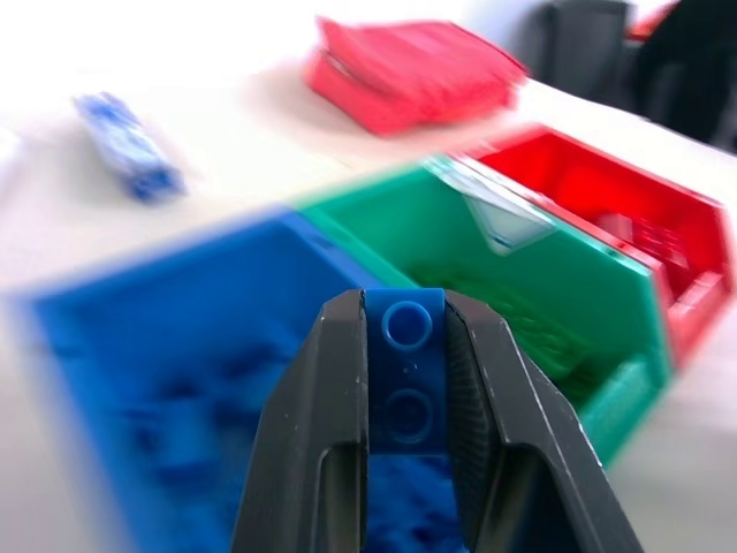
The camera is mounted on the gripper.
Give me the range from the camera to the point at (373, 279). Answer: 19 cm
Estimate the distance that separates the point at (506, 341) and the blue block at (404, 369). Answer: 2 cm
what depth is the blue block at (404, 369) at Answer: 8 cm
